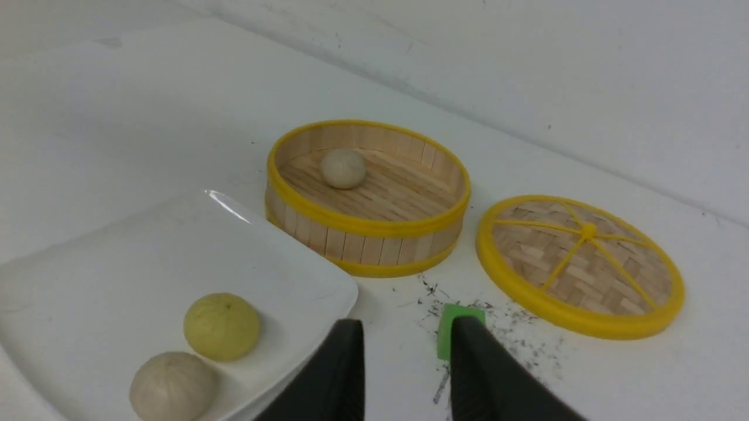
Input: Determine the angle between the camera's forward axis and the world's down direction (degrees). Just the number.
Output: 56
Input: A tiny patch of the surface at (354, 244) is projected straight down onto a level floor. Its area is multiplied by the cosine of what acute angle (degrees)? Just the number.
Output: 88
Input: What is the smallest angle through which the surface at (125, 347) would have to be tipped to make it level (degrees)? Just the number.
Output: 1
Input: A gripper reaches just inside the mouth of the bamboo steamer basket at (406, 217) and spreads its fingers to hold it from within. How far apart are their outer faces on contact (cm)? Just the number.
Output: 21.5
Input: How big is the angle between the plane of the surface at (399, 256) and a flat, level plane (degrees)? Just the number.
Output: 89
